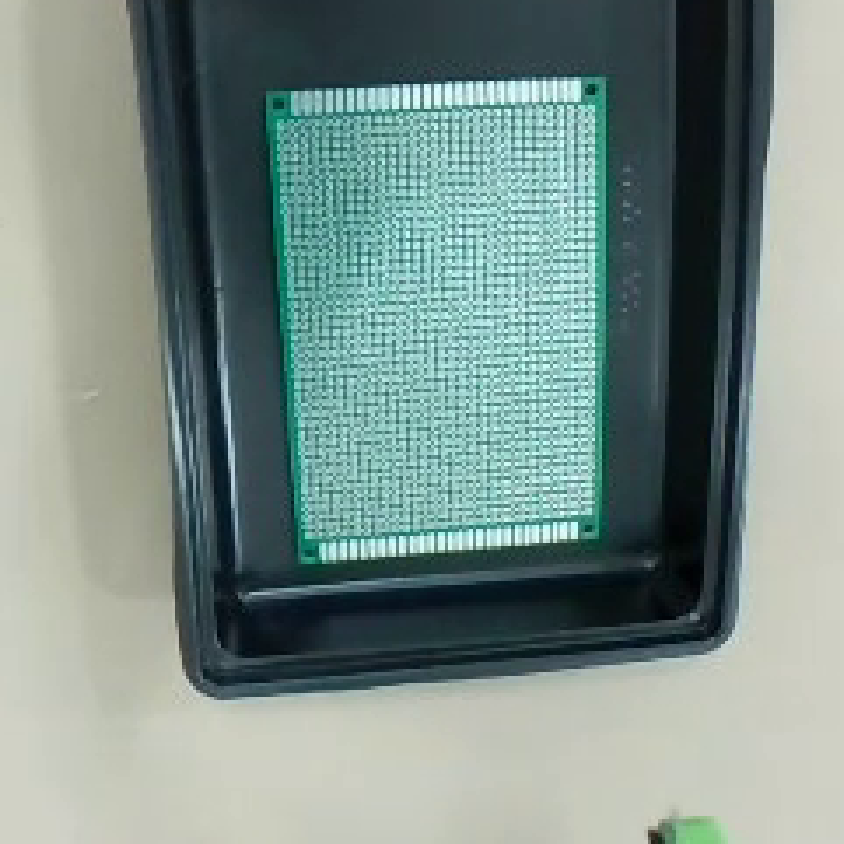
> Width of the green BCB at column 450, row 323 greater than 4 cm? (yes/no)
Yes
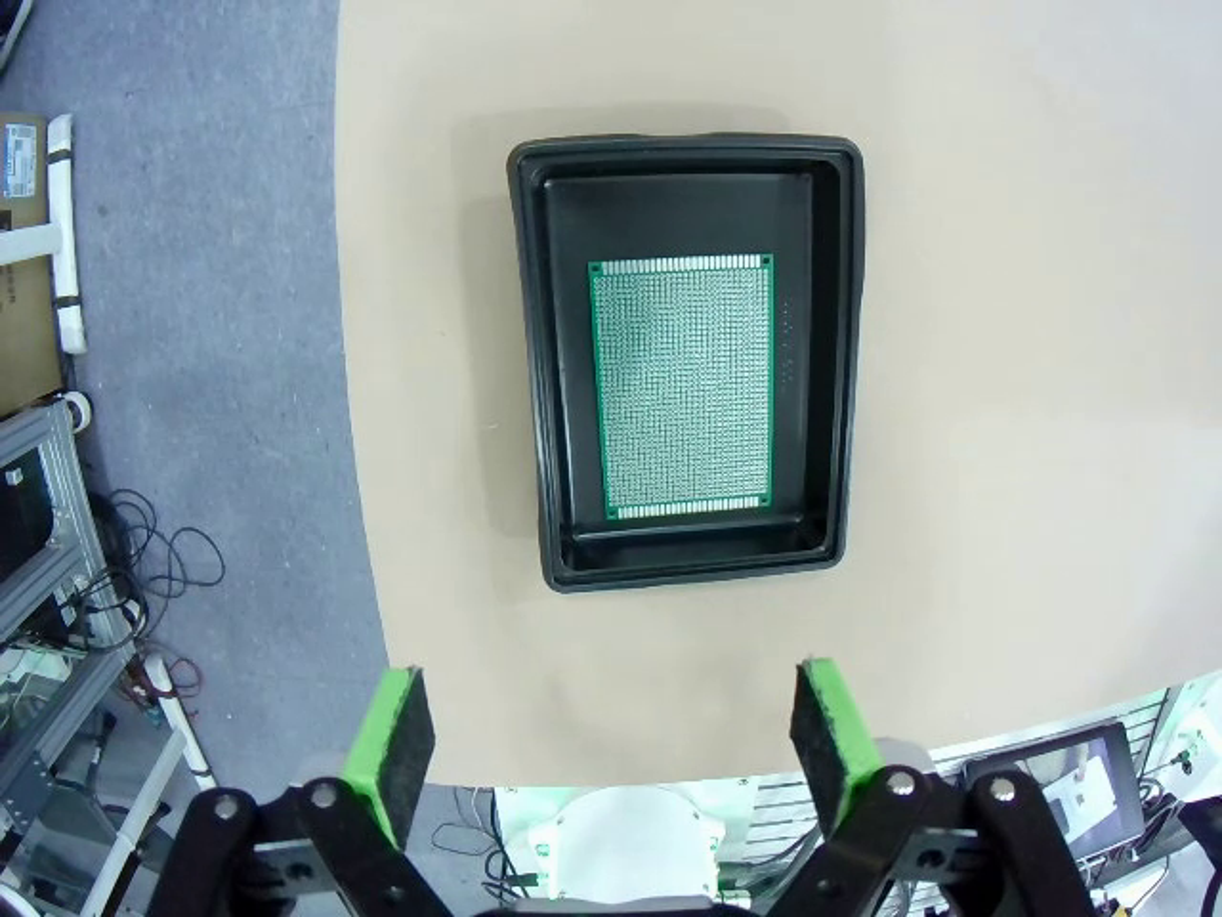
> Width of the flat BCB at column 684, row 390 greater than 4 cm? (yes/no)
Yes
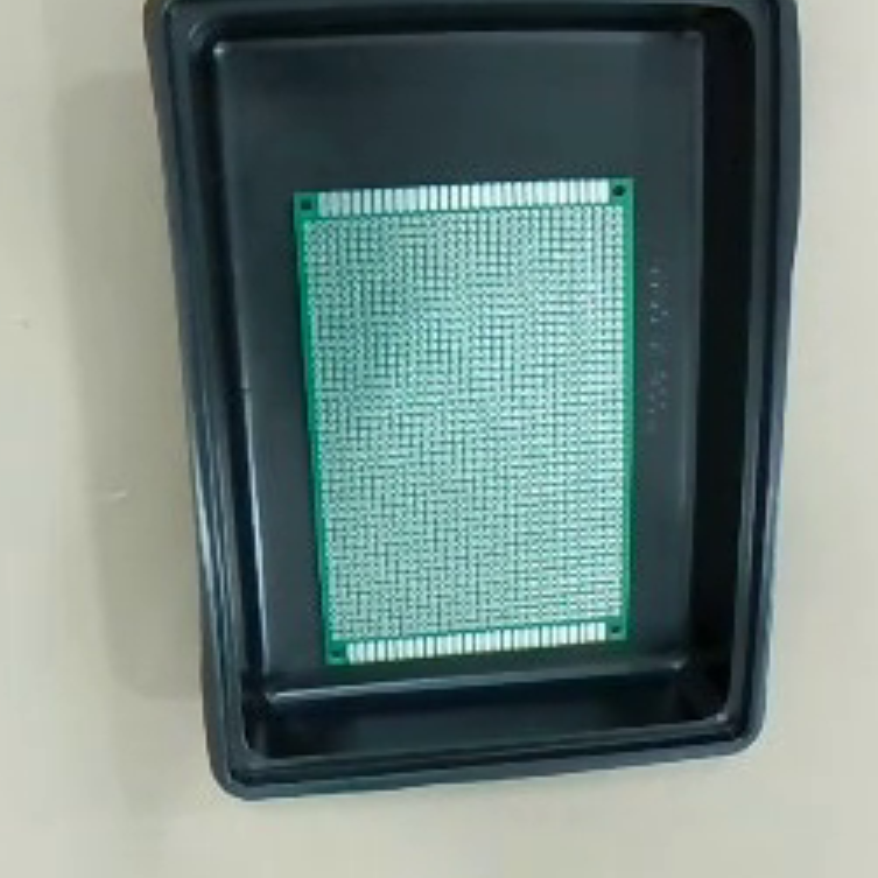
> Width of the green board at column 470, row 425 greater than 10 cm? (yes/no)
No
